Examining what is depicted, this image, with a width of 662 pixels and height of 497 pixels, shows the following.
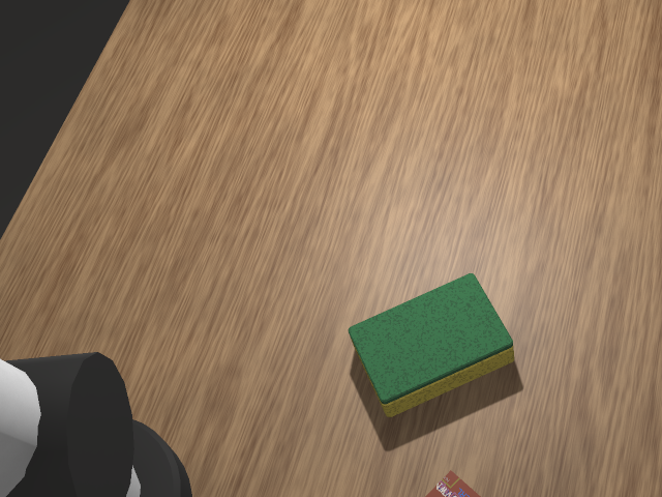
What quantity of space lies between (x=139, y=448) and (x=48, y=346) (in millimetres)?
157

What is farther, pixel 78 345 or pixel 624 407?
pixel 78 345

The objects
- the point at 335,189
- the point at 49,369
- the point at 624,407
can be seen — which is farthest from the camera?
the point at 335,189

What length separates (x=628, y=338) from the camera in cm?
73.4

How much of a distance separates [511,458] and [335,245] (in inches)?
9.11

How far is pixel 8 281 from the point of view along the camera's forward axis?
2.867 ft

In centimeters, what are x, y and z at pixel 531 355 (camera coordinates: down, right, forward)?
(8.0, 14.9, 74.1)

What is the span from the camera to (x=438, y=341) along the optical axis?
728 millimetres

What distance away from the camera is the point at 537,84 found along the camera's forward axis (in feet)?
2.885

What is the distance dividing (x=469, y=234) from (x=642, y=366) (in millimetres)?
173

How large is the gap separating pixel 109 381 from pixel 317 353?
198mm

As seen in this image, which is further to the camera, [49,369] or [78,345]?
[78,345]

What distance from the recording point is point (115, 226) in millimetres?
884

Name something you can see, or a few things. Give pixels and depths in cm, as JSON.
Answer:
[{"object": "sponge", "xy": [431, 344], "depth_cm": 72.7}]

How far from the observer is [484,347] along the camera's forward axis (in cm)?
71.8

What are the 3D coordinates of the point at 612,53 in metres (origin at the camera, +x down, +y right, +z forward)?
(-0.173, 0.250, 0.882)

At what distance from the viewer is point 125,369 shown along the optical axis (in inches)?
31.58

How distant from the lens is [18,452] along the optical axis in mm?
546
